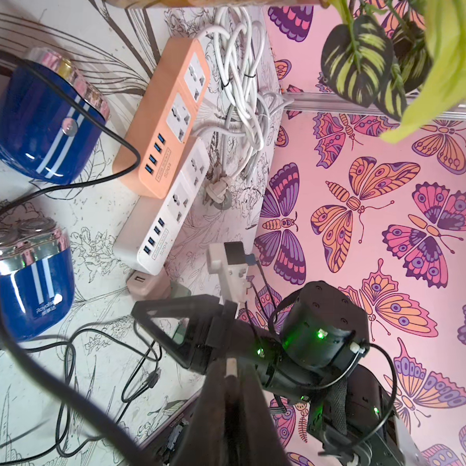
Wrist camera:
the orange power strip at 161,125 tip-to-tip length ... 15.9 cm
